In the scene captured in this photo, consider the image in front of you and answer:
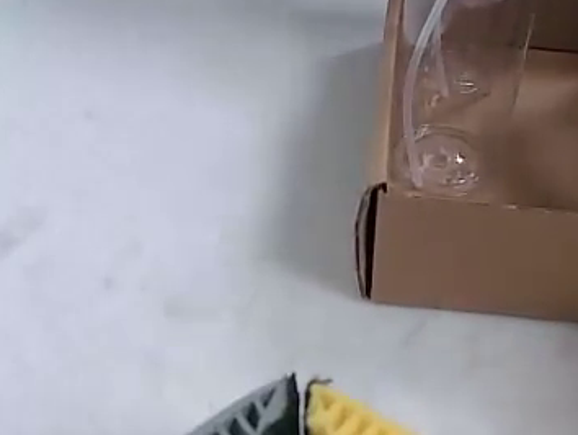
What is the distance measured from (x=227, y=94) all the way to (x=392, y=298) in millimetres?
148

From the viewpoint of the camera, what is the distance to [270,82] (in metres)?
0.38

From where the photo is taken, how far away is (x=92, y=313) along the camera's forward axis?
287mm

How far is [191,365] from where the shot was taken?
267mm

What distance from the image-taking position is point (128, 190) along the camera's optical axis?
12.99 inches

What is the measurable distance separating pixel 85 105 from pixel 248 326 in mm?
158

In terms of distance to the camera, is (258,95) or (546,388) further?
(258,95)

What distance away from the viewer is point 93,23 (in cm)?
42.0

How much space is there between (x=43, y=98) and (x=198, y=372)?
0.18m

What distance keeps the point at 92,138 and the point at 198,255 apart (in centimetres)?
9.2

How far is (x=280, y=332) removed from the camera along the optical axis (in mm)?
275

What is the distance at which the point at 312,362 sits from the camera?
26.8 cm

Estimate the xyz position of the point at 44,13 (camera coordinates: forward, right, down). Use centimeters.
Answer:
(42.8, -13.5, -11.3)

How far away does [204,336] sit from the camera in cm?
27.6

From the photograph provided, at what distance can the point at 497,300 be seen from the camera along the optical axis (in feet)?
0.89

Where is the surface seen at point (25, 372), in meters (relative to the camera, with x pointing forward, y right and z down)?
(0.271, -0.094, 0.055)

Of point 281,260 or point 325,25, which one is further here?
point 325,25

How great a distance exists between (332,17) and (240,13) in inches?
2.01

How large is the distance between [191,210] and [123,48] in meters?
0.13

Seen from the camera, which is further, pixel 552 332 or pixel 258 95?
pixel 258 95

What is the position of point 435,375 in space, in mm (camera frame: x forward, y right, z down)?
(254, 51, 55)
